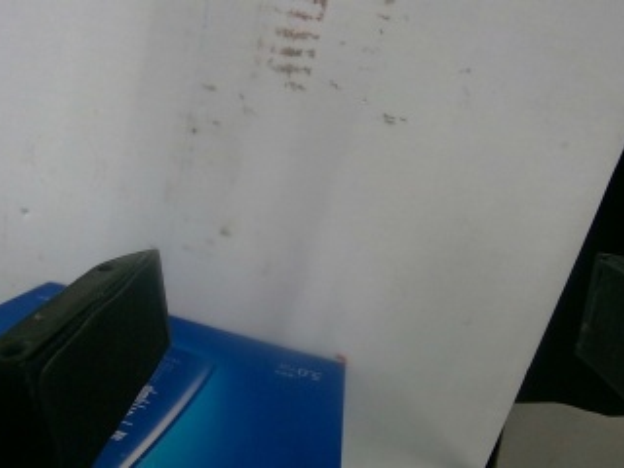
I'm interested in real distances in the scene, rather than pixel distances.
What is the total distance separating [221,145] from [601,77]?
0.264m

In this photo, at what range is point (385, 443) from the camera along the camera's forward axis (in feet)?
1.169

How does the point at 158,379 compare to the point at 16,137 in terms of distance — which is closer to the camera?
the point at 158,379

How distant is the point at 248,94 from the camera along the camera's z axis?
296 mm

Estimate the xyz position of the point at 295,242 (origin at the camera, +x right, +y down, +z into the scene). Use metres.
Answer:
(-0.012, 0.006, 0.319)

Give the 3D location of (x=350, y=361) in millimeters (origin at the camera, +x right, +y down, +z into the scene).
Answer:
(31, 103, 340)

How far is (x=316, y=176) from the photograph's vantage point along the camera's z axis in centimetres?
30.6

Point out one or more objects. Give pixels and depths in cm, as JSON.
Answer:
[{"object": "white sheet", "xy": [404, 147], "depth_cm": 29.6}, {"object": "blue box", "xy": [258, 410], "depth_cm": 26.9}]

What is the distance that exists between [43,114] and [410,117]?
26.3cm

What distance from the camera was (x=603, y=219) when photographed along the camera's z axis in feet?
1.136

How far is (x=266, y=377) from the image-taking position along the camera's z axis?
0.980 feet

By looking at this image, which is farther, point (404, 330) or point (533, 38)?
point (404, 330)

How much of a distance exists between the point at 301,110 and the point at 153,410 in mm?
211

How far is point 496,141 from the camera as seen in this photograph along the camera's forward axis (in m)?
0.290

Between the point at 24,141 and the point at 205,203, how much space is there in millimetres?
140

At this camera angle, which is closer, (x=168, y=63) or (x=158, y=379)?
(x=158, y=379)

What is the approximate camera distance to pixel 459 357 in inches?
13.09

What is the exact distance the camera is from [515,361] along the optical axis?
330 millimetres
